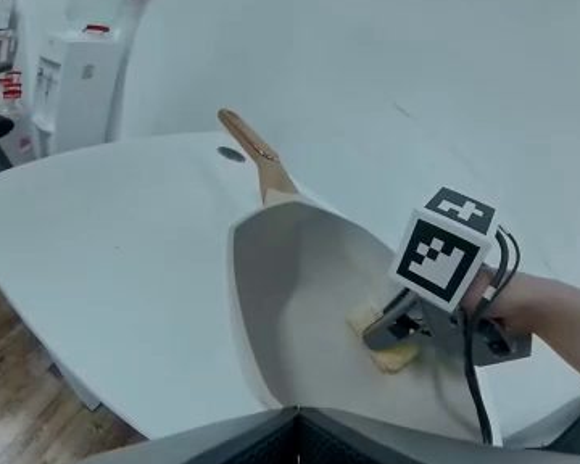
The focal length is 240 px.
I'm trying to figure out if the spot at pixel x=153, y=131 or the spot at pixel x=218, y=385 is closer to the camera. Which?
spot at pixel x=218, y=385
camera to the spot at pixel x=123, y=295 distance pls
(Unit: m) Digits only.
0.205
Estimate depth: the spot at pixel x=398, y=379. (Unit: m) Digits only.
0.254
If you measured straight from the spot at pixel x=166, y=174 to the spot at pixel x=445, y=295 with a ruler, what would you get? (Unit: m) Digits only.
0.421
